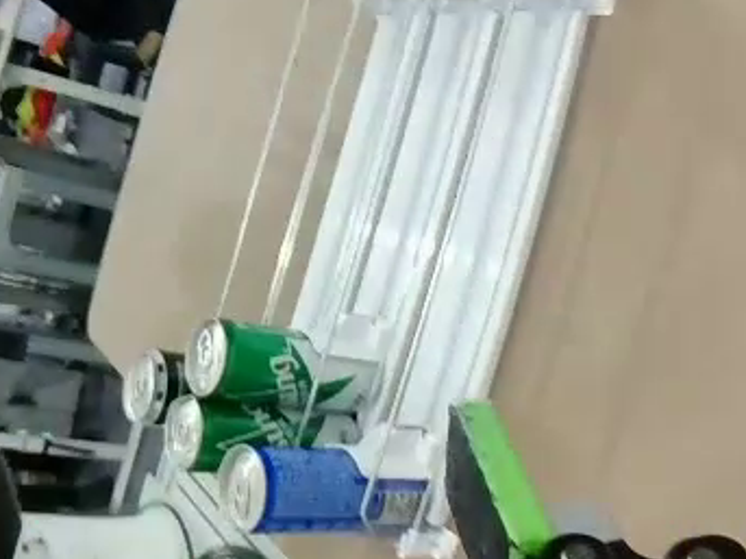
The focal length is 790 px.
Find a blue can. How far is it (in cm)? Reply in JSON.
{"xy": [275, 488], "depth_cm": 42.5}
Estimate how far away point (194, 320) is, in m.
0.829
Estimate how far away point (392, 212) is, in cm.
58.7
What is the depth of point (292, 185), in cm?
72.5
